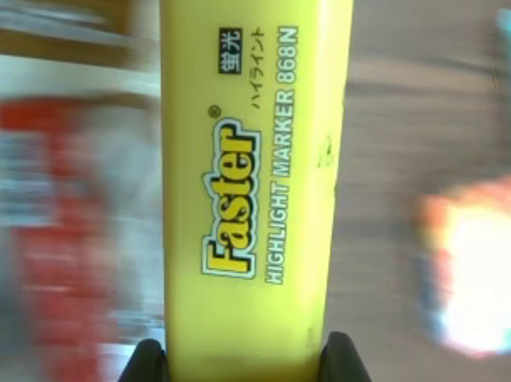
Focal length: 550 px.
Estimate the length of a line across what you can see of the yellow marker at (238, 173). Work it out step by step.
Physical span ≈ 2.2 cm
Edges: (165, 173), (335, 173)
Apparent span = 335 − 165 = 170 px
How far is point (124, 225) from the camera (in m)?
0.198
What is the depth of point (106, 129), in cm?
18.5
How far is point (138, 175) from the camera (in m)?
0.195
